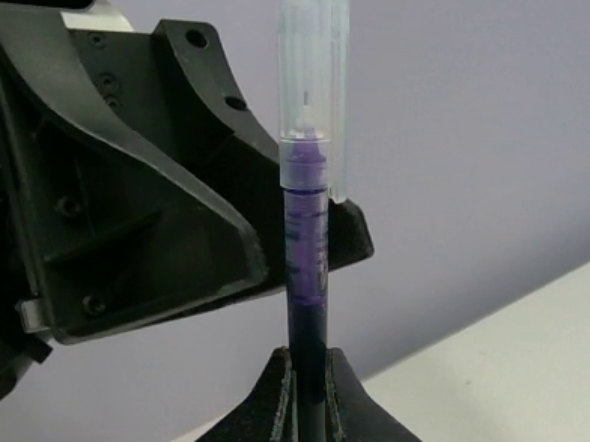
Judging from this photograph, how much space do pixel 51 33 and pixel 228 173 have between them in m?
0.065

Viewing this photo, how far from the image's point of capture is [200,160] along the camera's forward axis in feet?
0.622

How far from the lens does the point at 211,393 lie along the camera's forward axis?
71.2 cm

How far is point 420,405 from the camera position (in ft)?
2.095

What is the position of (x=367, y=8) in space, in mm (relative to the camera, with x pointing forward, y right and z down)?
(600, 72, -207)

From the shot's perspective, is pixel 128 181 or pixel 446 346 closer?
pixel 128 181

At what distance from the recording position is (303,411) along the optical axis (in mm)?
139

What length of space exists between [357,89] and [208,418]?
1.417ft

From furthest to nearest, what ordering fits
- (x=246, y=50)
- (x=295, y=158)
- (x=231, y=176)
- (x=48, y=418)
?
1. (x=48, y=418)
2. (x=246, y=50)
3. (x=231, y=176)
4. (x=295, y=158)

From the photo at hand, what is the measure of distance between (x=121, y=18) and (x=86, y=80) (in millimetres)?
65

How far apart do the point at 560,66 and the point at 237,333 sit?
483mm

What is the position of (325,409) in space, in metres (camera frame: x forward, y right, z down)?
(0.130, 0.007, 0.042)

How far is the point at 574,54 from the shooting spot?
0.683 m

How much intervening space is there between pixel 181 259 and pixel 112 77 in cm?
8.7

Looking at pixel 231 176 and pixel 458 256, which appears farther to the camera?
pixel 458 256

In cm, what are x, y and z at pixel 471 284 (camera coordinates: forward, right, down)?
(75.7, 22.9, 8.3)

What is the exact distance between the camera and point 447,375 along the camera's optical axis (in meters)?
0.663

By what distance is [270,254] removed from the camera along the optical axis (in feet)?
0.546

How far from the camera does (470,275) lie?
2.460ft

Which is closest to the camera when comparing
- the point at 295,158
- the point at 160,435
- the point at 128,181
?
the point at 295,158

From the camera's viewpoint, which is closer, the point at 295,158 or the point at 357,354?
the point at 295,158

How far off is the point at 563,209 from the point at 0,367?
68.4cm

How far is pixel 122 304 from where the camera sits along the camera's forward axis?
0.535 ft
